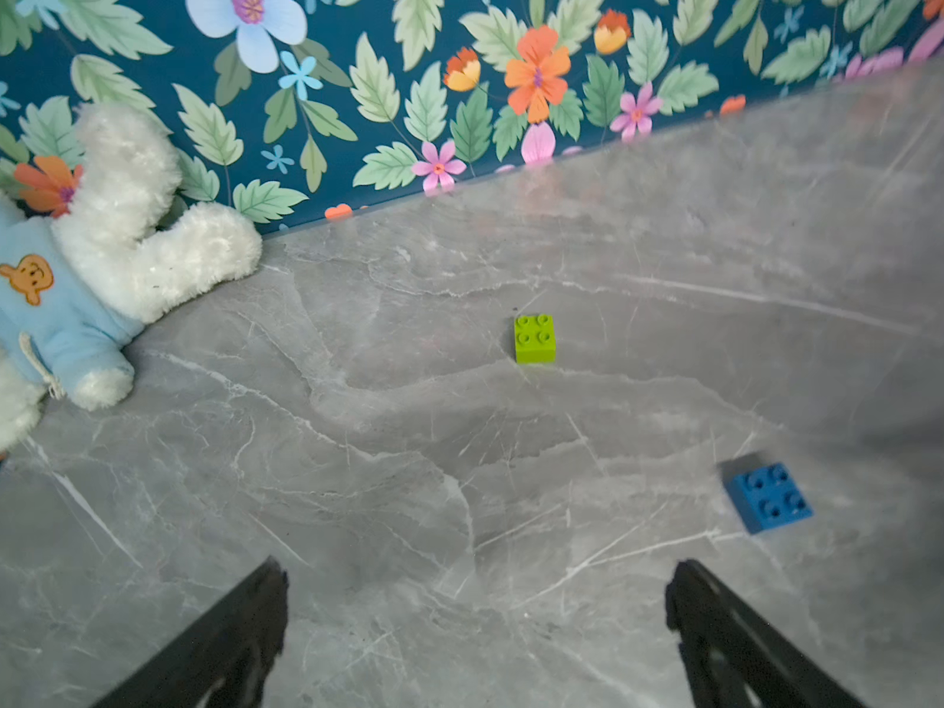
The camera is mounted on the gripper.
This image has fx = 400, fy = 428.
**Question:** Check whether the dark blue brick lies right of the TCP. Answer yes or no.
**Answer:** Yes

**Question:** How far should I advance the hand so its fingertips are level with the dark blue brick, in m?
**Answer:** 0.111 metres

